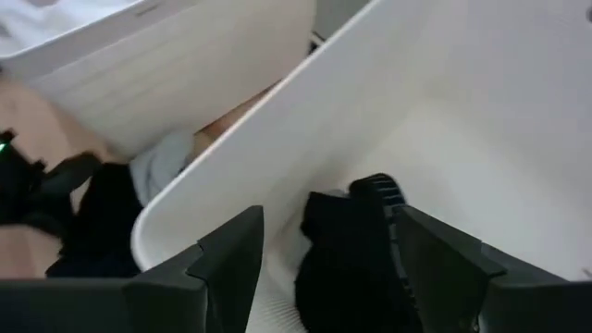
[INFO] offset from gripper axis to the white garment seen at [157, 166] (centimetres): left by 18.4 and down by 6.9
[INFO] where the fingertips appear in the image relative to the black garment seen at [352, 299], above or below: above
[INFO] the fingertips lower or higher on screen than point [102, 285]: higher
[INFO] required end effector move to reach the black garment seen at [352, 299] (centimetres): right by 3.5, down by 14.4 and forward by 10.8
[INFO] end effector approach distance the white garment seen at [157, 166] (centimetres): 24.3
